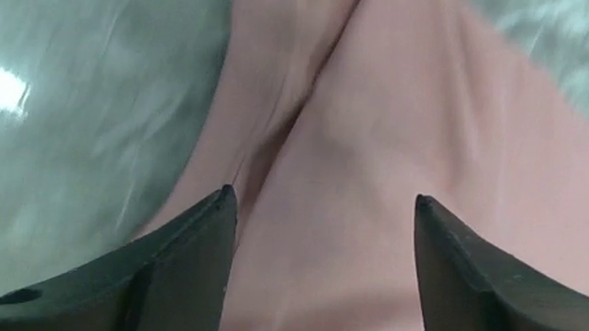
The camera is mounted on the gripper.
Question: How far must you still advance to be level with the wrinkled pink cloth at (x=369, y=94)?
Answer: 8 cm

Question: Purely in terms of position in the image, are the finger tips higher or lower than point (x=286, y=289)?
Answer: higher

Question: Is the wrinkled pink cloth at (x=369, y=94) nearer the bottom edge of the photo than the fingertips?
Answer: no

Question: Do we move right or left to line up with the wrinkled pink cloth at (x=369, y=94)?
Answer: right

